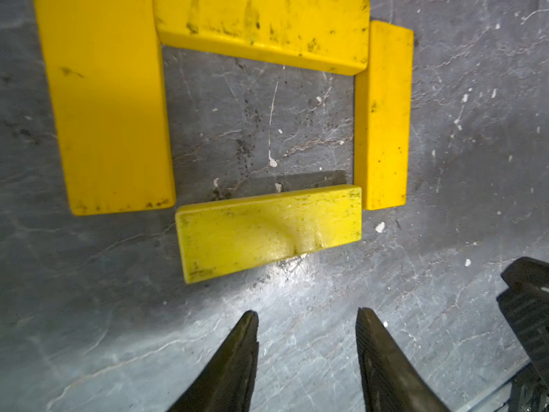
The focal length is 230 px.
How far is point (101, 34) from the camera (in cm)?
7.2
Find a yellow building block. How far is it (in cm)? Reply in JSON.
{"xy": [383, 84], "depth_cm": 11.9}
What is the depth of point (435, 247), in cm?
18.1
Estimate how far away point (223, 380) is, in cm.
6.0
